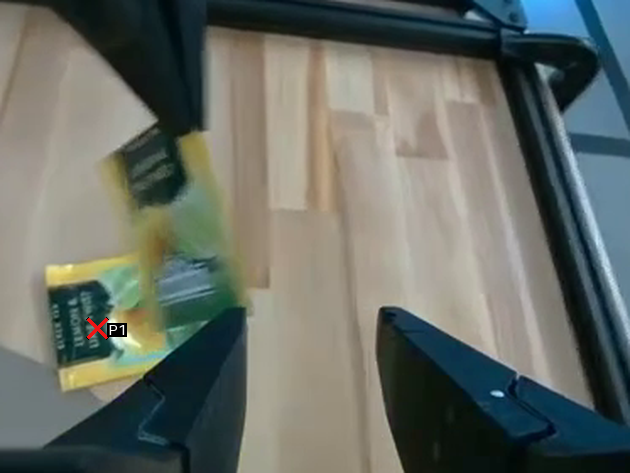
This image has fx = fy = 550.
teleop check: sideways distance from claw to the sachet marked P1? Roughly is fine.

left: 10cm

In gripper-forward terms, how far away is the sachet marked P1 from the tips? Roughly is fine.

15cm

